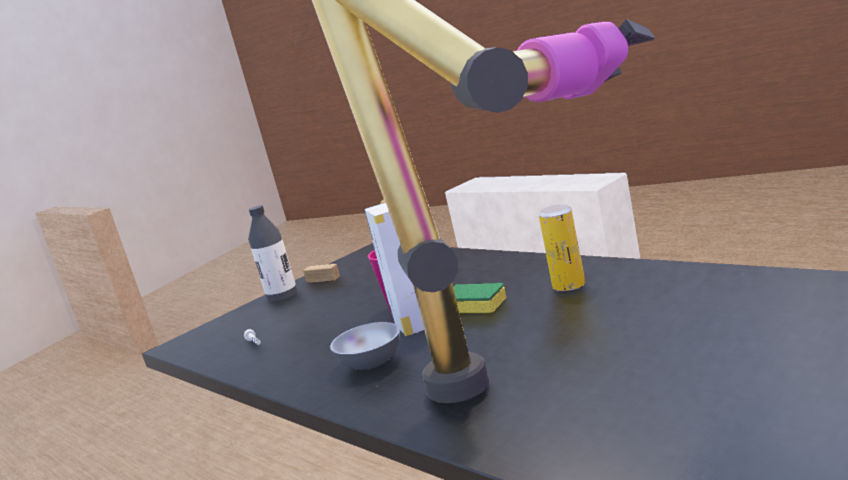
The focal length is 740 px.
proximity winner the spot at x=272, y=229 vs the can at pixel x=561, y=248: can at pixel x=561, y=248
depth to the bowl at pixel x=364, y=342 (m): 1.14
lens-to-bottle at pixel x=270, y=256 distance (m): 1.48
